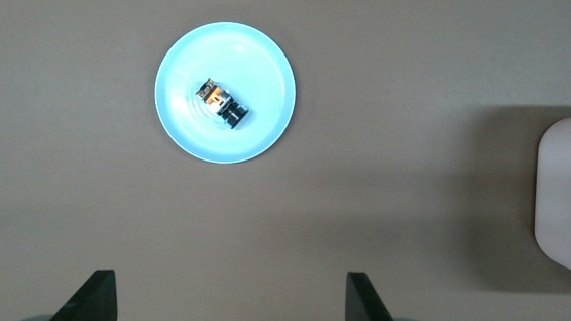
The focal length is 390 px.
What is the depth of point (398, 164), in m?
0.54
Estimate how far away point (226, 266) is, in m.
0.54
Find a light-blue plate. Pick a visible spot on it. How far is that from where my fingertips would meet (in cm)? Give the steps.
Where the fingertips would meet: at (230, 293), depth ≈ 16.4 cm
Light-blue plate: at (228, 52), depth ≈ 53.1 cm
Forward = object depth − fingertip depth = 53.1 − 16.4 = 36.7 cm
Right of the fingertips ≈ -2.6 cm
Down from the fingertips ≈ -18.8 cm
Straight-line distance = √(forward² + right² + down²) = √(36.7² + (-2.6)² + (-18.8)²) = 41.3 cm
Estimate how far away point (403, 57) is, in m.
0.53
